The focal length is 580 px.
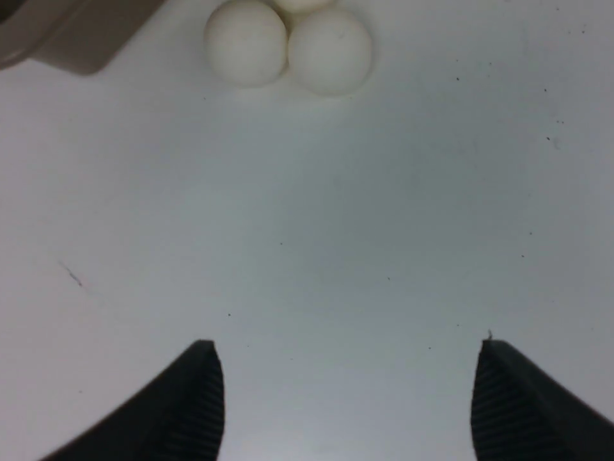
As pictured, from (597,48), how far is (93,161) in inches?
10.18

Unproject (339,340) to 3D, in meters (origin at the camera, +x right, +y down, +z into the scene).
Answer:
(0.016, 0.052, 0.273)

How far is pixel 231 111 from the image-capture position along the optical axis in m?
0.296

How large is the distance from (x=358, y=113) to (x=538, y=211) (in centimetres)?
10.1

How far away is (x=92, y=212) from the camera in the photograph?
0.294 metres

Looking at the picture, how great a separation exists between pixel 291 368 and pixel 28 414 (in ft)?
0.414

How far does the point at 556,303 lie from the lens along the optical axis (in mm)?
267

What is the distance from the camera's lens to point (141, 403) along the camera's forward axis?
8.9cm

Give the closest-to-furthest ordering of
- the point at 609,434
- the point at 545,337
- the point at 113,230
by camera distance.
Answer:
the point at 609,434 → the point at 545,337 → the point at 113,230

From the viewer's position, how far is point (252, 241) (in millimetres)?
284

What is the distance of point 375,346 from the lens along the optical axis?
271 millimetres

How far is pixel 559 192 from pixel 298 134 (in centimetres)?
13.1

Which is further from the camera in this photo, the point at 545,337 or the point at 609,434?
the point at 545,337

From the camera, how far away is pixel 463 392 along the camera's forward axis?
264mm

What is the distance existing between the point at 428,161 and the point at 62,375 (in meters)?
0.204

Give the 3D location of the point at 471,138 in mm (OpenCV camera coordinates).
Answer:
(81, -45, 283)

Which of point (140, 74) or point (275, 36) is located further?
point (140, 74)

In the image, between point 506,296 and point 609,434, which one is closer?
point 609,434

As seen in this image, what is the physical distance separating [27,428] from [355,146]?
20.6cm

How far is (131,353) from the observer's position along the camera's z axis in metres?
0.281

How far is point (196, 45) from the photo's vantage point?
0.992 ft

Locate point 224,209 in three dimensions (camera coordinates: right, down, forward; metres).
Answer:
(-0.041, -0.011, 0.288)

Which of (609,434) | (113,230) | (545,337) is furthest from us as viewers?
(113,230)
